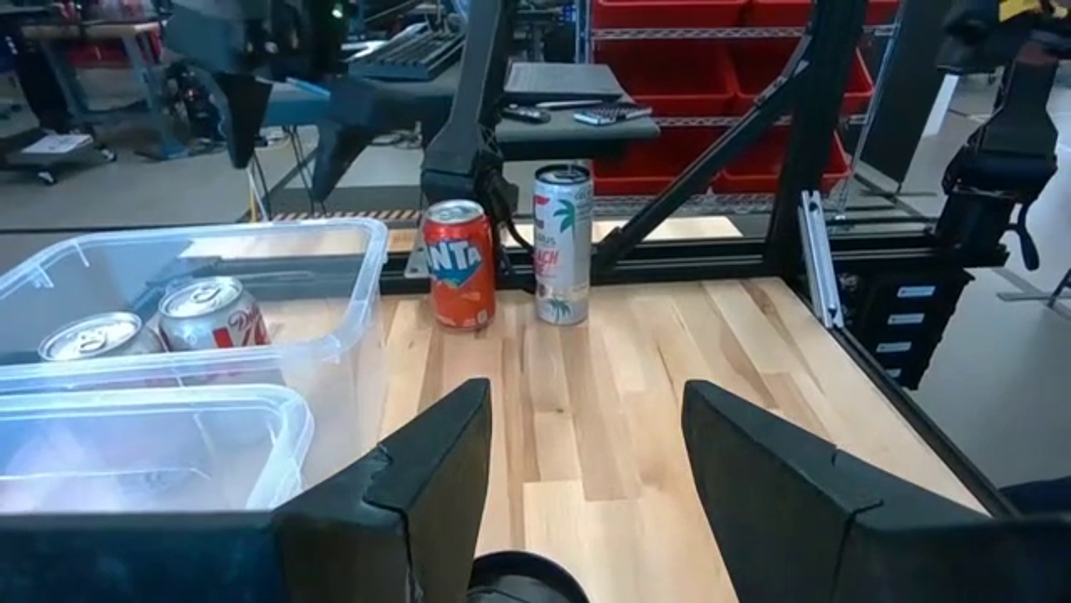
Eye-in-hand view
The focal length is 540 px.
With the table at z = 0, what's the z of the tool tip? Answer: 25.1 centimeters
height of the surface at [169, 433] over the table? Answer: 13.0 centimeters
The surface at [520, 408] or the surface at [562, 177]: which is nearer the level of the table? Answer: The surface at [520, 408]
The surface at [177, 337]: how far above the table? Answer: 11.6 centimeters
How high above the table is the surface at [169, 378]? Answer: 15.7 centimeters
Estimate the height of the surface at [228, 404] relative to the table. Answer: 15.0 centimeters
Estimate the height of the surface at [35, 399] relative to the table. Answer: 15.7 centimeters
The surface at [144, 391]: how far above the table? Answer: 15.7 centimeters
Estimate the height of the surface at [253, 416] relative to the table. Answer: 14.3 centimeters
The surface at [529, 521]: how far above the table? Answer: 0.0 centimeters
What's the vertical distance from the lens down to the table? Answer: 32.7 centimeters
